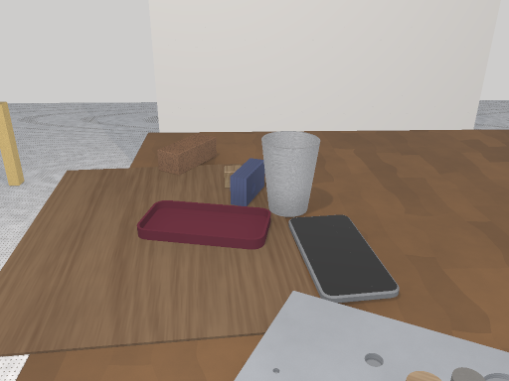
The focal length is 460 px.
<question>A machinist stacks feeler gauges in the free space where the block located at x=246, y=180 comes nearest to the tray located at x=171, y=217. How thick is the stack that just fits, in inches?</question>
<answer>0.9</answer>
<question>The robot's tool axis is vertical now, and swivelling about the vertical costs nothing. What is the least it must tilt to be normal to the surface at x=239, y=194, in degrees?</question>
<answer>90</answer>
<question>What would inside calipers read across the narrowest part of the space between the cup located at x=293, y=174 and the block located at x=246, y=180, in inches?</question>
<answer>0.9</answer>
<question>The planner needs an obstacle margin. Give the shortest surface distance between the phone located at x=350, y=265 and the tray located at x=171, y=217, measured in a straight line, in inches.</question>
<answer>0.9</answer>
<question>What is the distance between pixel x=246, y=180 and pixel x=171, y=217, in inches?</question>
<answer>4.1</answer>
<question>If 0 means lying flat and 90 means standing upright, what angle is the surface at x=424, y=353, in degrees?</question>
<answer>0</answer>
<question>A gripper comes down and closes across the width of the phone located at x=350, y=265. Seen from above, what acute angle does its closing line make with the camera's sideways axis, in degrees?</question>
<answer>9</answer>
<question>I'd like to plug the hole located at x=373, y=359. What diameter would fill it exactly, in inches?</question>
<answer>0.5</answer>
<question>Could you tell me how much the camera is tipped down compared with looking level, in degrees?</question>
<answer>24</answer>
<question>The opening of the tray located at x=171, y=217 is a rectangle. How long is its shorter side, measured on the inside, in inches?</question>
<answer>2.9</answer>
